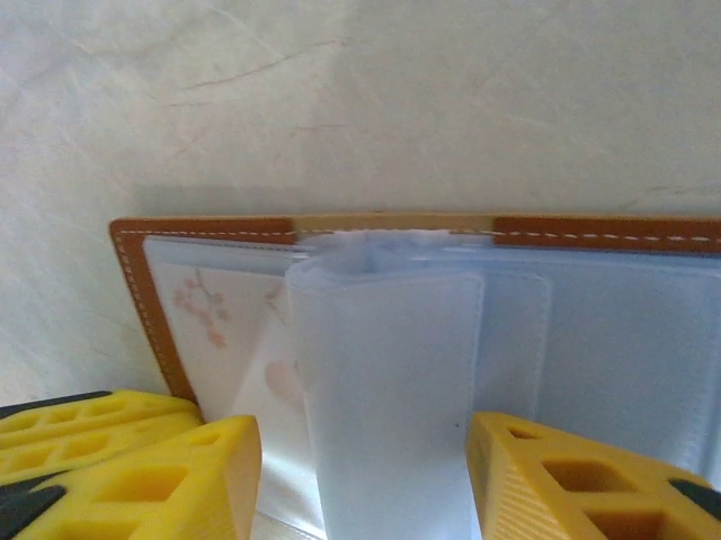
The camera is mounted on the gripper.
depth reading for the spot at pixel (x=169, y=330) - 12.7 cm
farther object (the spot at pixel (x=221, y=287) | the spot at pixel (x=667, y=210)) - The spot at pixel (x=221, y=287)
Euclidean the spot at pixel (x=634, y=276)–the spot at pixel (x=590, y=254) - 0.8 cm
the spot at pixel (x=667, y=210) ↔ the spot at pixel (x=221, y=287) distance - 9.4 cm
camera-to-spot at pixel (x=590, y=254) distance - 7.7 cm
